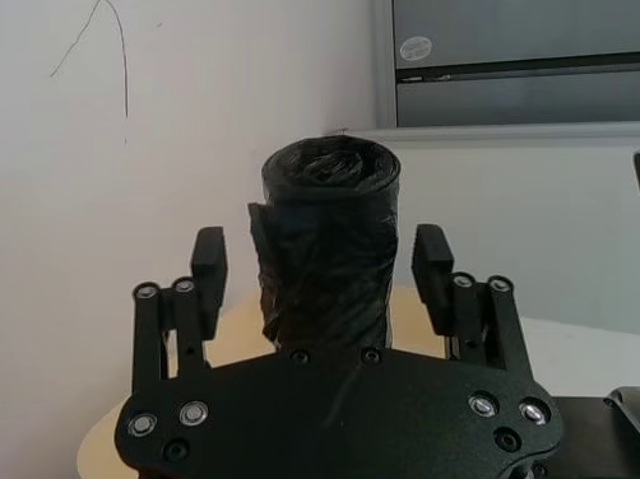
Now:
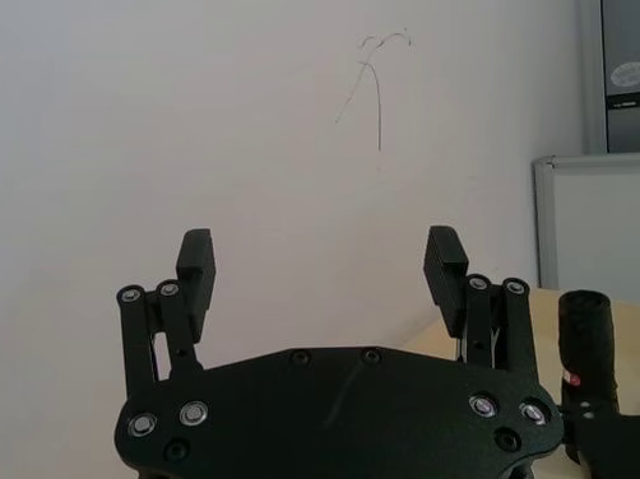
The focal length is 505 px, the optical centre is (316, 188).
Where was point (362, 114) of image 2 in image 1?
[97, 66]
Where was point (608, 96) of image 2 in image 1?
[397, 69]
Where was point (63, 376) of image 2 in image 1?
out of view
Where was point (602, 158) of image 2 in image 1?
[390, 132]
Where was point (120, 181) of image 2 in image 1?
out of view
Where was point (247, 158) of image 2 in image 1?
out of view
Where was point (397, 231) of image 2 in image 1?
[156, 219]
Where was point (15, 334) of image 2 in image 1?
out of view
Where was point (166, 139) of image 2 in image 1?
out of view
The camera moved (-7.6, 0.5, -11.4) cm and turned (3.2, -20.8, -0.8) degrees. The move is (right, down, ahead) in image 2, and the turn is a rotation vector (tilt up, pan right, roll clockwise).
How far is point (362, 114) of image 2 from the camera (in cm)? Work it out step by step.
Match in image 1: (97, 66)
Lens distortion: small
Corrected for the turn = (97, 66) rotated by (-3.2, 20.8, 0.8) degrees = (295, 103)
Shift in x = 295 - 362 = -67 px
Pixels from centre = 295 - 316 = -21 px
Depth = (focal length · move right - pixels from centre · move ahead) / shift = (505 · (-7.6) - (-21) · (-11.4)) / (-67) = (-3838 - 239.4) / (-67) = -4077.4 / (-67) = 60.9 cm
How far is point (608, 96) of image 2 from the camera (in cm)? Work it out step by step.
Match in image 1: (397, 69)
Lens distortion: small
Corrected for the turn = (397, 69) rotated by (-3.2, 20.8, 0.8) degrees = (606, 87)
Shift in y = 87 - 96 = -9 px, too small to triangulate
Depth by eye ≈ 109.7 cm
